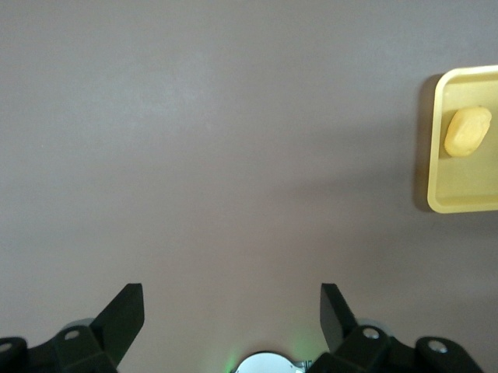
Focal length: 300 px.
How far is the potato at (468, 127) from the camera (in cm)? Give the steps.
Actual span ~ 8.8 cm
Edges: (456, 156), (477, 106)
Span in pixels = sqrt((477 - 456)**2 + (156 - 106)**2) = 54 px
Depth = focal length * actual span / span in pixels = 300 * 8.8 / 54 = 48.9 cm
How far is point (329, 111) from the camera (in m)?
0.553
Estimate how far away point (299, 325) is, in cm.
65.7
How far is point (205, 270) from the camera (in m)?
0.636
